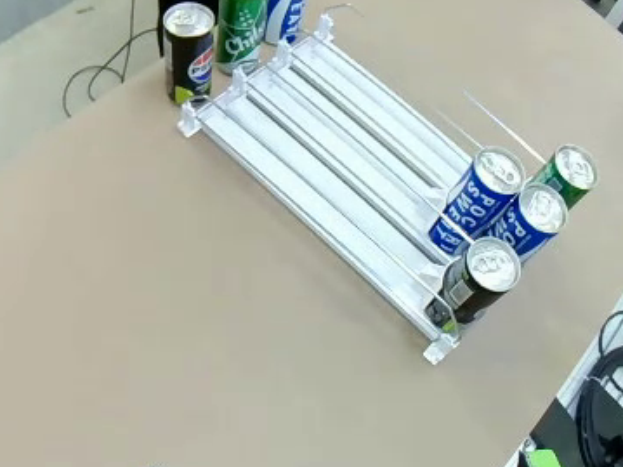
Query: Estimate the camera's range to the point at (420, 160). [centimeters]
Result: 72.3
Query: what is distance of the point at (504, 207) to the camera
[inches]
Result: 22.5
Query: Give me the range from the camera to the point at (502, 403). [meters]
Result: 0.613
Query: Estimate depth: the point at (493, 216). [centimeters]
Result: 58.7
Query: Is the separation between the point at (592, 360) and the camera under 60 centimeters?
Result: no
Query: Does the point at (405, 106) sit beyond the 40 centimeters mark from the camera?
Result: yes
